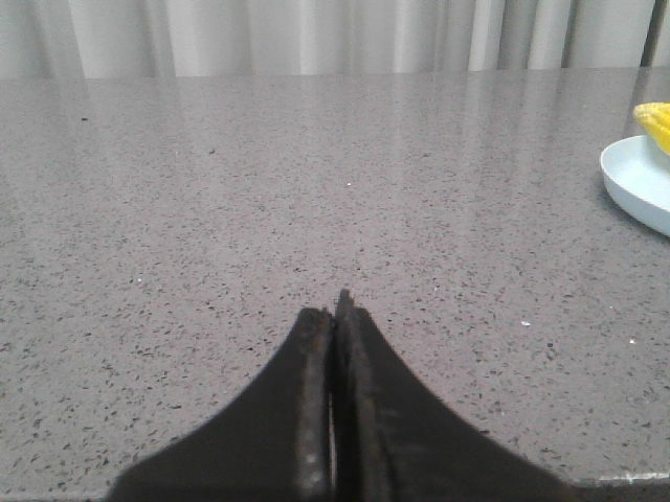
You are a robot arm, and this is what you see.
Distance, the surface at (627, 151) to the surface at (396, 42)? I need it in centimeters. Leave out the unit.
41.3

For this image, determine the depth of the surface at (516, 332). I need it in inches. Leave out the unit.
8.9

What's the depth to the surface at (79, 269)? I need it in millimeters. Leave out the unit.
278

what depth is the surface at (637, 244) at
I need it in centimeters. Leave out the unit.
29.1

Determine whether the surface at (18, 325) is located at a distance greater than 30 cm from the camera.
No.

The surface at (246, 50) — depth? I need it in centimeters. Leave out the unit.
73.6

